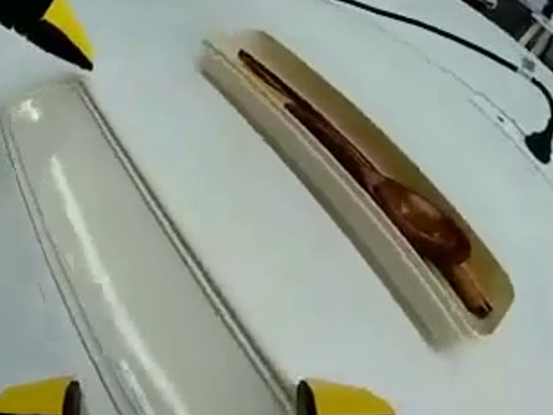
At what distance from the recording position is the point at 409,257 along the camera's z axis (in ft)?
0.59

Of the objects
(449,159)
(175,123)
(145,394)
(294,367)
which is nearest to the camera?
(145,394)

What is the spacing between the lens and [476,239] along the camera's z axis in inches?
7.28

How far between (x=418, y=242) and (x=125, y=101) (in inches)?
7.30

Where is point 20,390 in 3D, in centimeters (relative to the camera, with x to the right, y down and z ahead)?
(-6.6, 5.1, 7.7)

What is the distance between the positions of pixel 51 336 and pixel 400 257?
0.16 metres

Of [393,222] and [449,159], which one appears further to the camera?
[449,159]

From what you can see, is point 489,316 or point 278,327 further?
point 489,316

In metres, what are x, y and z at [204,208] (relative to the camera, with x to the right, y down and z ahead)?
(-0.034, 0.000, 0.180)

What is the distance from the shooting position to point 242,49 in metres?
0.26

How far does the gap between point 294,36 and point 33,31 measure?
0.23m

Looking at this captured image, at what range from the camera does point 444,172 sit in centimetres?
26.0

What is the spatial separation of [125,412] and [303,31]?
0.34 metres

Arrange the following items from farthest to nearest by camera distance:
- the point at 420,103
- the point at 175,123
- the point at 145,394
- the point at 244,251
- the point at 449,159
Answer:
the point at 420,103 > the point at 449,159 > the point at 175,123 > the point at 244,251 > the point at 145,394

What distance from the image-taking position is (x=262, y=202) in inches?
7.56

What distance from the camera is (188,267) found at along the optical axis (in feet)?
0.52

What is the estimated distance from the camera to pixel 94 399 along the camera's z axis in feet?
0.37

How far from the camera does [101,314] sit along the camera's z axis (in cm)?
13.4

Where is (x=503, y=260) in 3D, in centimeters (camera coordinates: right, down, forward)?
(15.8, 3.4, 22.4)

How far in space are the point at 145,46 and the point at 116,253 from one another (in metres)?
0.18

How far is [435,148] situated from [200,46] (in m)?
0.20

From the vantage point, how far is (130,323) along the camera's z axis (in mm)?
136

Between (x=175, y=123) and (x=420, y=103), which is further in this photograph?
(x=420, y=103)
